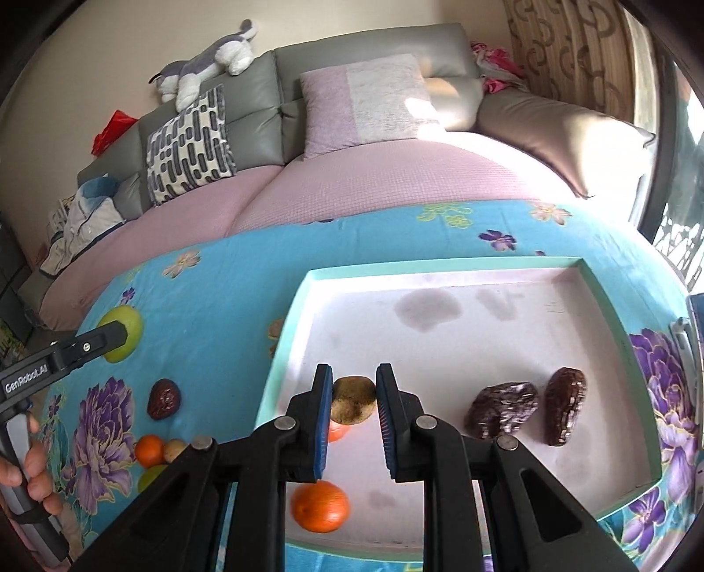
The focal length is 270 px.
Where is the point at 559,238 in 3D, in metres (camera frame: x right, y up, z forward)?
(0.277, 0.086, 0.271)

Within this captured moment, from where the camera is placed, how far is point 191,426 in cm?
19.9

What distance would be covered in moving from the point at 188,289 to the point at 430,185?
0.434m

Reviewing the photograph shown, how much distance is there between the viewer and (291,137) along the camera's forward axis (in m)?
0.834

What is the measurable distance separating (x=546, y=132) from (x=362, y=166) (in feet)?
1.542

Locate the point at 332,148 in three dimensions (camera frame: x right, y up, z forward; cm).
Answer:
(-5.1, 43.2, 66.7)

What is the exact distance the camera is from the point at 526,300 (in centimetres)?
22.0

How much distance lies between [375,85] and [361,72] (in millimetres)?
82

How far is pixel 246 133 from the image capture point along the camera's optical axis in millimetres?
810

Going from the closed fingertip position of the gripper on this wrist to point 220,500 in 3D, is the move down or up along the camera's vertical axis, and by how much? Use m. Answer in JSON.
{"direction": "down", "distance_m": 0.021}

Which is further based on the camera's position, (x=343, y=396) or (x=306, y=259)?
(x=306, y=259)

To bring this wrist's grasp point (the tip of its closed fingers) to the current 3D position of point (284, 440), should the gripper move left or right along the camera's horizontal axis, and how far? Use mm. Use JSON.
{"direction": "left", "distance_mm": 21}

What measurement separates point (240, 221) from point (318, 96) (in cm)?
49.3

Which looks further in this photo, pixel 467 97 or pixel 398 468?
pixel 467 97

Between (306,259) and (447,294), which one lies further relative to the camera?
(306,259)

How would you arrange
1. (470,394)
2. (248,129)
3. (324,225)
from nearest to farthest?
(470,394) < (324,225) < (248,129)

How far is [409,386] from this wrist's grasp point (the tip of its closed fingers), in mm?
82

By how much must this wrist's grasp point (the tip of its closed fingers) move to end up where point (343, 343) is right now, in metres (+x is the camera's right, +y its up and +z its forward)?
(-0.007, 0.001, 0.103)

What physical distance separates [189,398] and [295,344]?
0.126m

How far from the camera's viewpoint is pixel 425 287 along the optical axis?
0.844ft

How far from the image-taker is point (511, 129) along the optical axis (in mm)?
551

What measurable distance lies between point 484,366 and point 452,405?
4.2 cm

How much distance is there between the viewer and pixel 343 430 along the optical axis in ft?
0.531

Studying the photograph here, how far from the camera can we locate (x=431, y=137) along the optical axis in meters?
0.608

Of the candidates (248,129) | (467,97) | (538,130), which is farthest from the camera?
(248,129)

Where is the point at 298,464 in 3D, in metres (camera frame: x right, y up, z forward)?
(-0.015, -0.047, 0.067)

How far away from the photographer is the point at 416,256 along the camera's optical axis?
11.67 inches
